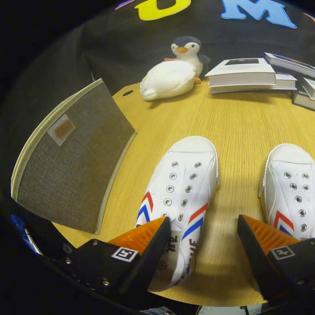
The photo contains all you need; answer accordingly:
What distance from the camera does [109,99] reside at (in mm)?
246

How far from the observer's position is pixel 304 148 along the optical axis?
14.0cm

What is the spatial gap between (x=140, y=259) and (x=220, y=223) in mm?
123

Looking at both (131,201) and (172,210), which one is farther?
(131,201)

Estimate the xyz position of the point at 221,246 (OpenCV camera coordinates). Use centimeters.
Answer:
(6.8, 12.6, 13.0)

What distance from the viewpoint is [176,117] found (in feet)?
1.064

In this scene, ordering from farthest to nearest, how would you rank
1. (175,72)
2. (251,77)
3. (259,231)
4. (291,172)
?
(175,72) > (251,77) > (291,172) > (259,231)

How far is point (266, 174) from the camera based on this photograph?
0.126 metres

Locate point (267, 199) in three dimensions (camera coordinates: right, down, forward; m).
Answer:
(0.111, 0.052, 0.111)

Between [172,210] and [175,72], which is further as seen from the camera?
[175,72]

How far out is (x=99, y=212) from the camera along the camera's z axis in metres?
0.231

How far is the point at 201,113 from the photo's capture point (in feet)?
0.974

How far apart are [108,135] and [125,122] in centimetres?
5.7

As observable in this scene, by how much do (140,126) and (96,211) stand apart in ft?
0.808

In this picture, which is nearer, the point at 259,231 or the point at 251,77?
the point at 259,231

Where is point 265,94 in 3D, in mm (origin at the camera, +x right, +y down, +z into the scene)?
(256, -196, 254)

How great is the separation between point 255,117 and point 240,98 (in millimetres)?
92

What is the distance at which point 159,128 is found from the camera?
1.059 feet

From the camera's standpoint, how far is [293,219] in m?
0.072

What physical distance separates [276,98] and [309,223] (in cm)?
33.5

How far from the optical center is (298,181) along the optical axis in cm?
9.3

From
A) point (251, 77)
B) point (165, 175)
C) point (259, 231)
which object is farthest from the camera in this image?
point (251, 77)

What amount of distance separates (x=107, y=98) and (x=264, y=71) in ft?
1.051
